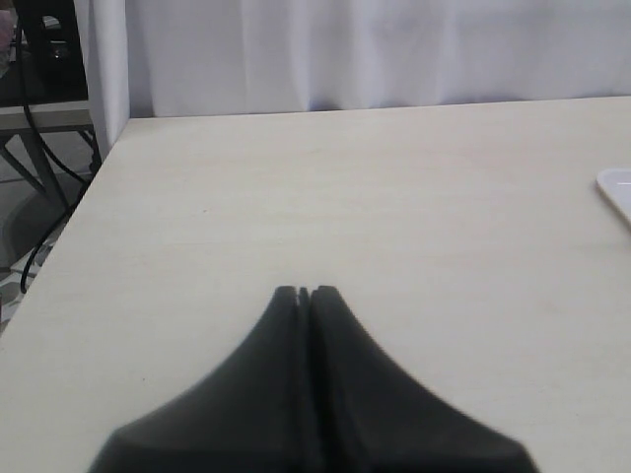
Of the point at column 14, row 353 and the point at column 371, row 43, the one nearer the lens is the point at column 14, row 353.
The segment joining the point at column 62, row 312 and the point at column 254, row 381 has a length of 408 mm.
Checking the point at column 501, row 177 against the point at column 117, row 285, the one with less depth is the point at column 117, row 285.
As the crow flies, the point at column 117, row 285 to the point at column 14, row 353 is 93 mm.
The estimated depth of the point at column 62, row 312 from the camera is 421 mm.
